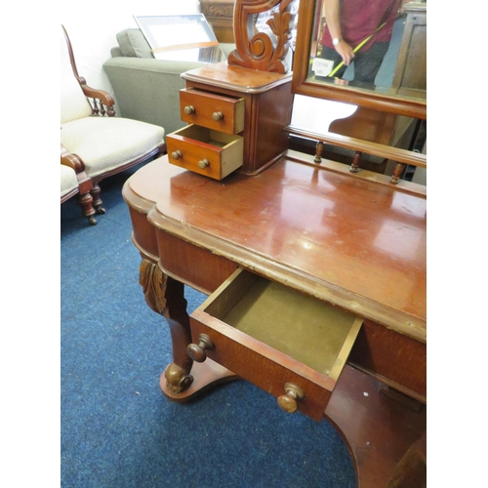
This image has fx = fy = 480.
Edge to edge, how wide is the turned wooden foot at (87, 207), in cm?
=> Maybe 6.0 cm.
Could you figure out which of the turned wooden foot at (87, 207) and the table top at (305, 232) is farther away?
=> The turned wooden foot is more distant.
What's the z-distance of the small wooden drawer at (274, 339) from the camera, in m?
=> The depth is 1.141 m.
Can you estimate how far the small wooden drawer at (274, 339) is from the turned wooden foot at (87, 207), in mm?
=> 1690 mm or so.
